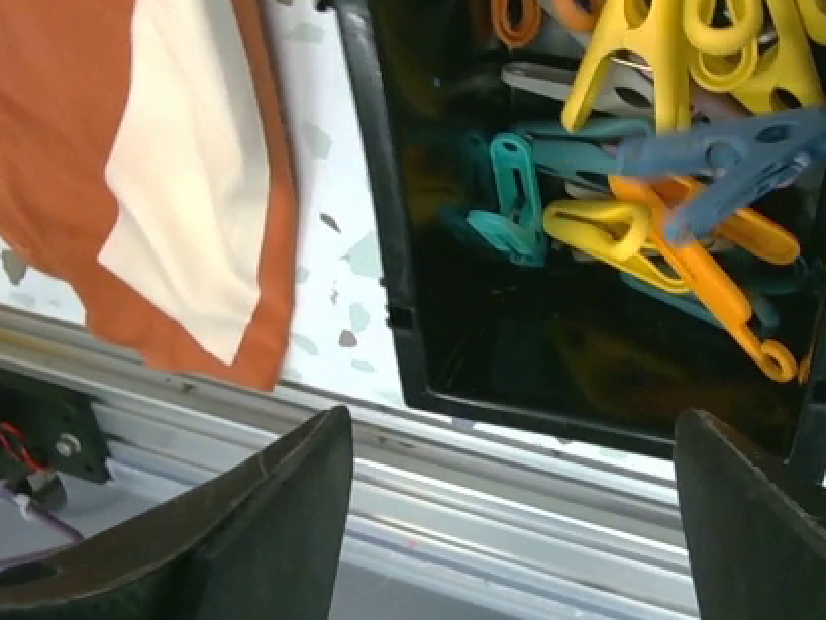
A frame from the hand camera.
The sideways direction that takes the gripper toward the blue clip located at column 756, row 154 is right.
To place the blue clip located at column 756, row 154 at the teal clip located at column 513, row 231, the robot would have to move it horizontally to the left in the image.
